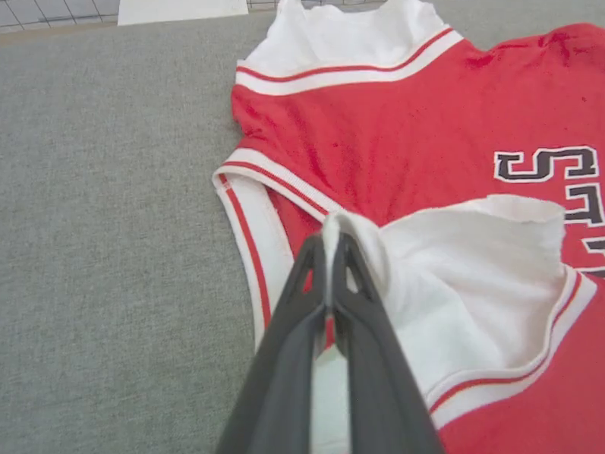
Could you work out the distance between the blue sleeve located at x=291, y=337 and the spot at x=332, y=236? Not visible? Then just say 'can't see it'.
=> can't see it
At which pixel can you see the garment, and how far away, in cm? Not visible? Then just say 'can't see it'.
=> x=514, y=96, 24 cm
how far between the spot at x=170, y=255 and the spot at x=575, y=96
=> approximately 28 cm
